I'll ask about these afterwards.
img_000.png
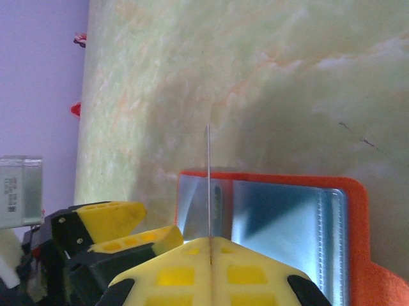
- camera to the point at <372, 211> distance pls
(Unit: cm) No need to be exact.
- 10 centimetres, roughly.
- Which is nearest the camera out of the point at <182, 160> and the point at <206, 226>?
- The point at <206, 226>.
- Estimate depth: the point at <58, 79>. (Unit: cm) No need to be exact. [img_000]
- 59 centimetres, roughly.
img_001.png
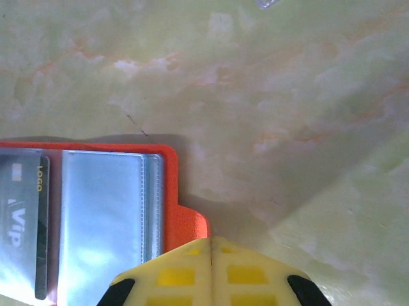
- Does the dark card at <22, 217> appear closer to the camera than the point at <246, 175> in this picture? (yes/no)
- no
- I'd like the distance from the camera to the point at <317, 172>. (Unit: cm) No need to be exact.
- 11 centimetres, roughly.
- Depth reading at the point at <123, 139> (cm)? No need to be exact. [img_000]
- It's roughly 32 centimetres from the lens.
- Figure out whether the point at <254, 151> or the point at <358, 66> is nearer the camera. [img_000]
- It looks like the point at <358, 66> is nearer.
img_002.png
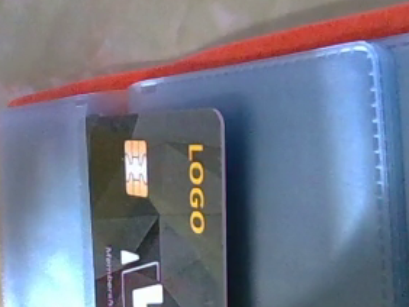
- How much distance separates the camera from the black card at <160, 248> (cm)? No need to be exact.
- The black card at <160, 248> sits about 11 centimetres away.
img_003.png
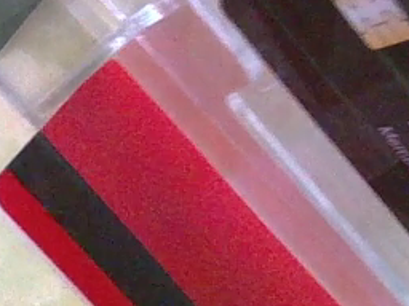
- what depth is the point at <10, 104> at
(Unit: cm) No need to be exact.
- I'd say 12 centimetres.
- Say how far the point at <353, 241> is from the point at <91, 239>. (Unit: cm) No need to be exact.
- They're about 8 centimetres apart.
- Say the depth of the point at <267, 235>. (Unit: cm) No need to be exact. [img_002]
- I'd estimate 9 centimetres.
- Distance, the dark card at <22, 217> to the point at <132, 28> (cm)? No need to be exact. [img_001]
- My estimate is 13 centimetres.
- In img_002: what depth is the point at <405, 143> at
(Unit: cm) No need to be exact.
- 8 centimetres from the camera.
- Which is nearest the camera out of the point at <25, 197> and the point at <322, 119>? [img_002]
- The point at <322, 119> is closer to the camera.
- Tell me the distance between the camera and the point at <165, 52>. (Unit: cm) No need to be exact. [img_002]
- It's roughly 13 centimetres from the lens.
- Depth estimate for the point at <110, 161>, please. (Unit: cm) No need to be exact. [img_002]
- 12 centimetres from the camera.
